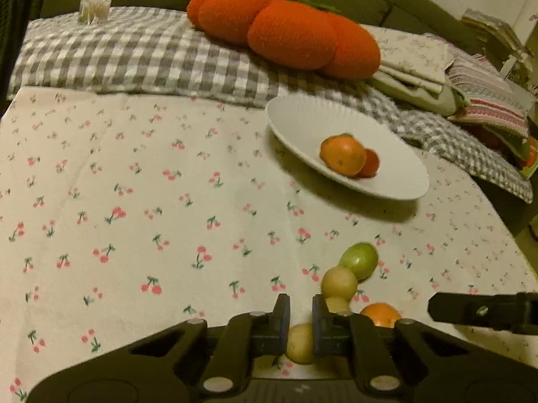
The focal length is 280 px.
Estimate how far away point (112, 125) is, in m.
0.244
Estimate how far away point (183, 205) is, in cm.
21.2
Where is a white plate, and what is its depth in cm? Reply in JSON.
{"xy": [301, 121], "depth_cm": 34.2}
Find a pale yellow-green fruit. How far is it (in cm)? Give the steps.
Pixel: (339, 281)
Opposite edges: (321, 280), (357, 285)
Apparent span = sqrt((357 - 321)^2 + (285 - 280)^2) = 36 px
Actual span: about 2.5 cm
Distance = focal length * actual span / apparent span = 280 * 2.5 / 36 = 19.4 cm
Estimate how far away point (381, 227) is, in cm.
28.1
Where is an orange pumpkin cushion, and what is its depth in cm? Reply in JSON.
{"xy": [297, 35], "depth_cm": 31.9}
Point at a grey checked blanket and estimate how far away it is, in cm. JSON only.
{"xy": [147, 49], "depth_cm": 28.4}
